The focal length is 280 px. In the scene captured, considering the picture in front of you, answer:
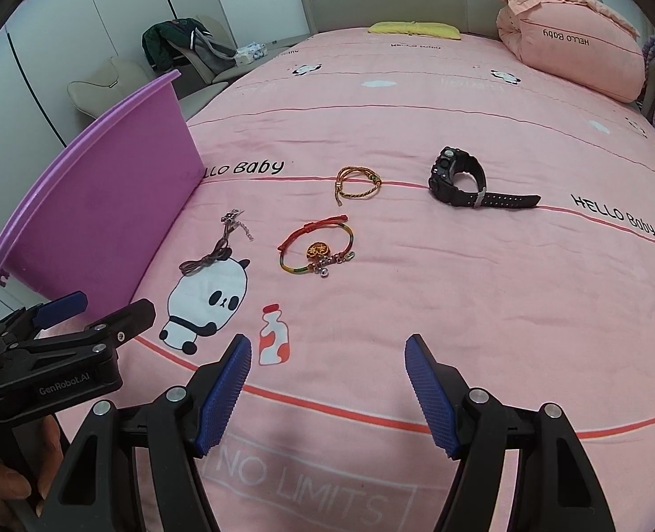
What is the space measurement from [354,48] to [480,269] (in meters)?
1.017

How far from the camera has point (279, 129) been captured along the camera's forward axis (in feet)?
1.410

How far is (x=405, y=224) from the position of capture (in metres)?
0.256

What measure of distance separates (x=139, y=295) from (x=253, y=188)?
0.198m

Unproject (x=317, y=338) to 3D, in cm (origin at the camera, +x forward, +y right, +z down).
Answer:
(20.5, -0.8, 5.5)

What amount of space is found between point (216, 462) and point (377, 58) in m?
0.973

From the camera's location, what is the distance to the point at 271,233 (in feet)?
0.919

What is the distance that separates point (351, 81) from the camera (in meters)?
0.539

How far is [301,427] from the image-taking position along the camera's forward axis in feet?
0.547

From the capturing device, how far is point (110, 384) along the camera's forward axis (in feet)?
0.266

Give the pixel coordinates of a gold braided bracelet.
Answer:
[356, 182]

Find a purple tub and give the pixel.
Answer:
(95, 208)

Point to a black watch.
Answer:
(461, 184)

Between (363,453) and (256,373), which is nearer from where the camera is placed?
(363,453)

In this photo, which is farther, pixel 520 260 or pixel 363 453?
pixel 520 260

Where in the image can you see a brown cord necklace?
(215, 251)

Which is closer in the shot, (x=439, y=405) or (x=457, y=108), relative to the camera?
(x=439, y=405)

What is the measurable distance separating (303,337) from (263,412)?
2.63 inches

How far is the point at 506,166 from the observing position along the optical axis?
286 mm

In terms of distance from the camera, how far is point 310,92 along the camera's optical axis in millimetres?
530

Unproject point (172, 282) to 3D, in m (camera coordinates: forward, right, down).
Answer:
(0.270, -0.172, 0.018)
